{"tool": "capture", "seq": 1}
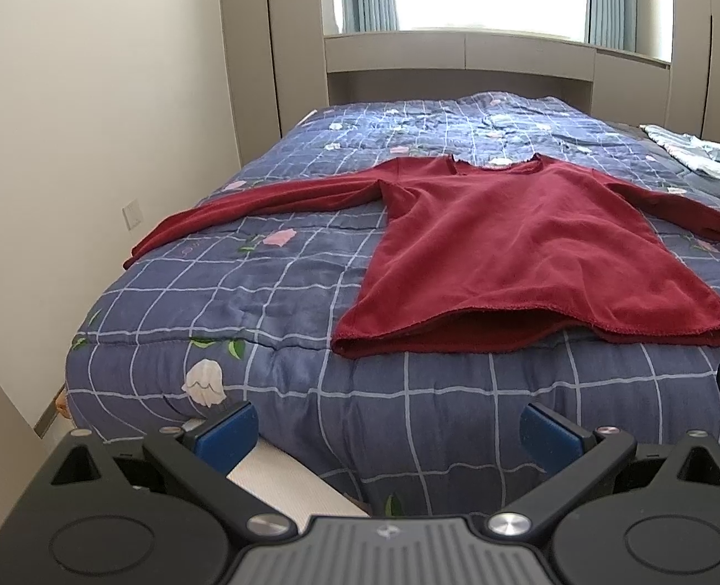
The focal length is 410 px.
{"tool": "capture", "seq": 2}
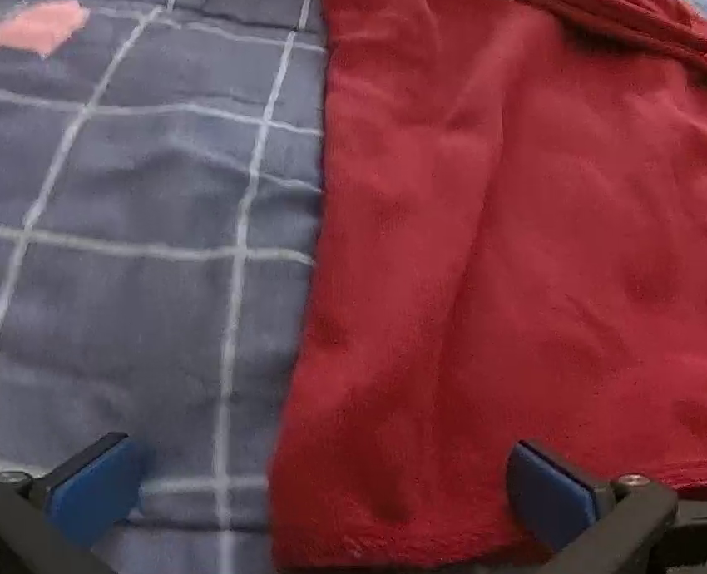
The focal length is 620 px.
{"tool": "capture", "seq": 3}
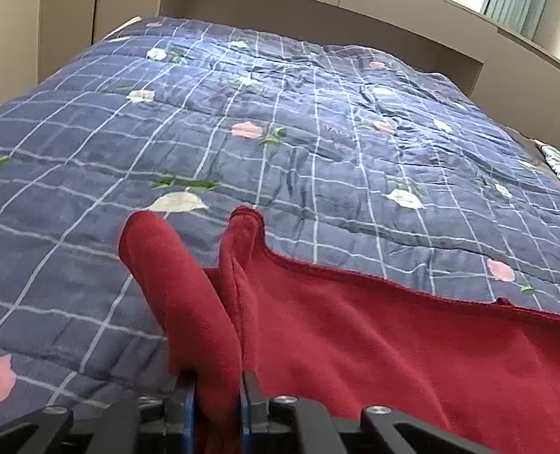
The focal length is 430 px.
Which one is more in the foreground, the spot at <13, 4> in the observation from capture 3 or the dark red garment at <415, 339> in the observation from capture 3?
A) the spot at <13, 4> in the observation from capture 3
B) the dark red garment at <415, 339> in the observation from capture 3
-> B)
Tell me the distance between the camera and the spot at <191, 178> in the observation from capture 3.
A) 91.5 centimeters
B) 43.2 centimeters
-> B)
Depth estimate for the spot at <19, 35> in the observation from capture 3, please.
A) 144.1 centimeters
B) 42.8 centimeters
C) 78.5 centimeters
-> A)
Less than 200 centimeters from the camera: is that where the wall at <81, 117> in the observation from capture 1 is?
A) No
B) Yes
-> B)
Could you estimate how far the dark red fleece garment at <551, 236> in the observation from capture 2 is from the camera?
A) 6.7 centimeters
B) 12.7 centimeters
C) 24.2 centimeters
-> C)
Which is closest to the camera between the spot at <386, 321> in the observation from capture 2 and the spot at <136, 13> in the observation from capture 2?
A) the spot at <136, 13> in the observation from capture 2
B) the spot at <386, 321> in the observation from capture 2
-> B)
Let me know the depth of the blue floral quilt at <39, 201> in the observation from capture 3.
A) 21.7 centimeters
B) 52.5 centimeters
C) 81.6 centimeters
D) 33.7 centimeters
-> D)
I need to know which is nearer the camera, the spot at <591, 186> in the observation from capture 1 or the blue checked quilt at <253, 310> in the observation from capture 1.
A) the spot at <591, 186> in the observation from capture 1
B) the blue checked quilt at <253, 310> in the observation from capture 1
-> B)
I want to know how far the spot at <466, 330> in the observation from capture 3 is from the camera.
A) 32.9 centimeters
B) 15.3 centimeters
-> A)
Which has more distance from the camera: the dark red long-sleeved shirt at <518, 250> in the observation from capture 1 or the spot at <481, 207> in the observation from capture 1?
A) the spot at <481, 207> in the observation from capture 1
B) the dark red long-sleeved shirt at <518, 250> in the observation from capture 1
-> A)
